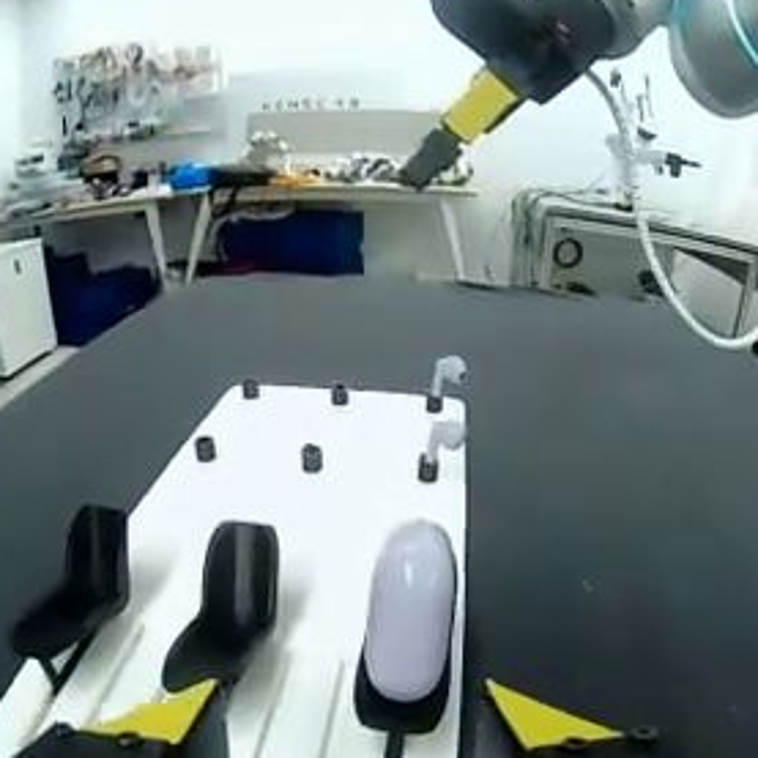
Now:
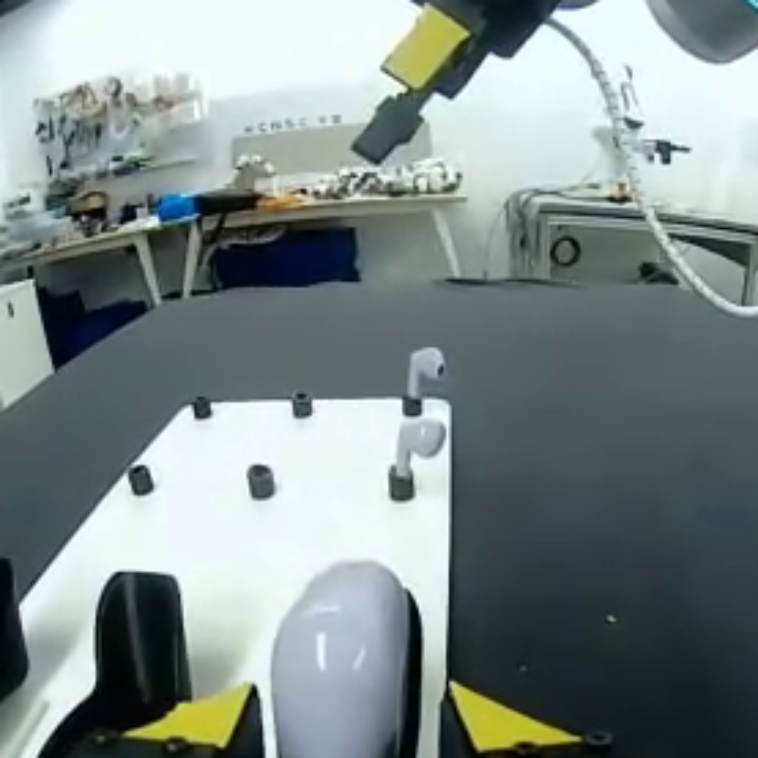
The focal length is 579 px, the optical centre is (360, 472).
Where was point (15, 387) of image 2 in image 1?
[19, 344]
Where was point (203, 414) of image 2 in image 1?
[252, 395]
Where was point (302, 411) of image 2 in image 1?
[340, 400]
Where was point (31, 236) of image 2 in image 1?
[42, 195]
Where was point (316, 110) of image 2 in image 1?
[334, 92]
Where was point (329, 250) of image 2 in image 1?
[336, 231]
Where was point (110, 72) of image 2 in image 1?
[132, 38]
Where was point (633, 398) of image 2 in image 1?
[619, 410]
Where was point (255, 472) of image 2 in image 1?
[308, 450]
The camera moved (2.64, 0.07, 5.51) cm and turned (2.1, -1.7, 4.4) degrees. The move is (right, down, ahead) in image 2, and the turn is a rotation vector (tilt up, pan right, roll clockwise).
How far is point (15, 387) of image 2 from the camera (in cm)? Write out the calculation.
Same point in image 1: (19, 344)
Lens distortion: too large to triangulate
Estimated depth: about 236.8 cm
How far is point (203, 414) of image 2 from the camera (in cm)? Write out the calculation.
Same point in image 1: (252, 395)
Lens distortion: small
Without the rotation = (252, 395) rotated by (-2.1, 1.7, -4.4) degrees = (265, 425)
Parallax in x = 265 - 203 = 62 px
Pixels from centre = 265 - 360 = -95 px
Depth = (focal length * move right - pixels from centre * move ahead) / parallax = (579 * 2.64 - (-95) * 5.51) / 62 = (1528.56 - (-523.45)) / 62 = 2052.01 / 62 = 33.1 cm
